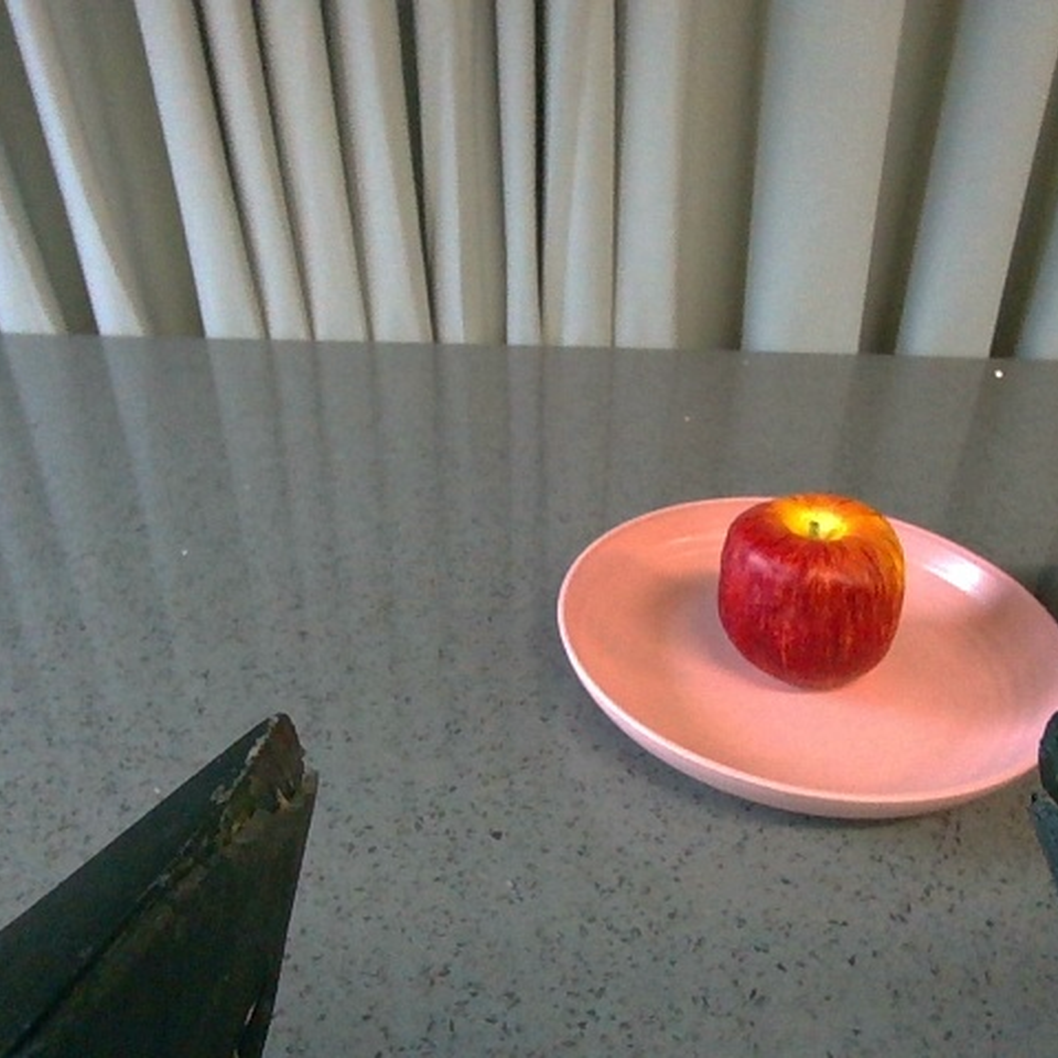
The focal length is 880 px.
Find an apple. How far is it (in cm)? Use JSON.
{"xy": [810, 560], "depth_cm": 30.5}
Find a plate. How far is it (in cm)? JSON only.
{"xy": [937, 728], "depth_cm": 32.2}
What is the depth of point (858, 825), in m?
0.29
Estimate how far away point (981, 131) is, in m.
0.64
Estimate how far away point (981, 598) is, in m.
0.37
